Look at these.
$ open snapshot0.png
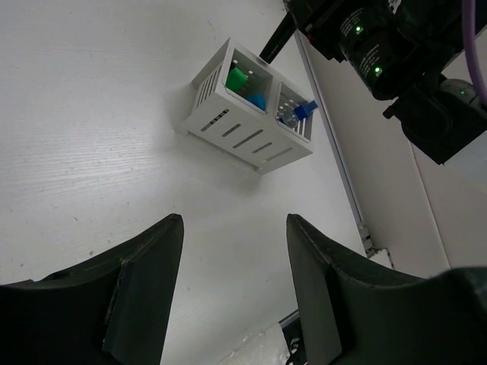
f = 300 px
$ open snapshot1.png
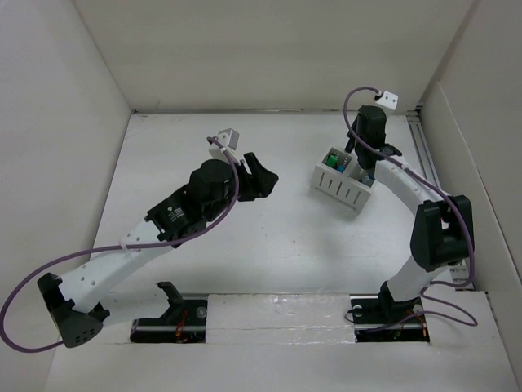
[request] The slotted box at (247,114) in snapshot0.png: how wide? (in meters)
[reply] The estimated width of the slotted box at (247,114) in snapshot0.png is 0.151 m.
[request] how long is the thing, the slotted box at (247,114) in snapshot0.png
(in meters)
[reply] Taking its longest dimension, the slotted box at (247,114) in snapshot0.png measures about 0.227 m.
